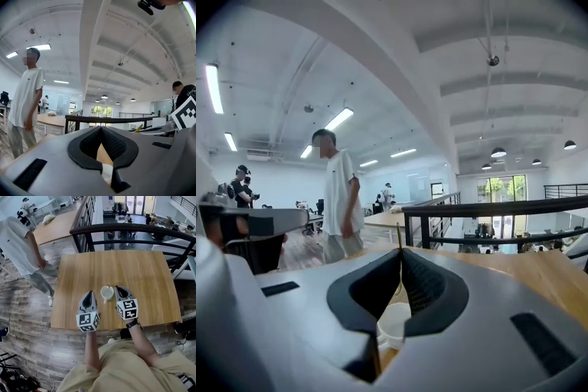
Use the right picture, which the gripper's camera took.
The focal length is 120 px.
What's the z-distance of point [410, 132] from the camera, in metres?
4.166 metres.
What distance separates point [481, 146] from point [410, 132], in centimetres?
324.3 centimetres.
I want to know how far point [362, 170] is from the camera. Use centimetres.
601.8 centimetres.
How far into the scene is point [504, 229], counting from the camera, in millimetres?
3927 millimetres.
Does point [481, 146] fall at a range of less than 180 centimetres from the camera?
No.
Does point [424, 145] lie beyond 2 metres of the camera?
Yes.
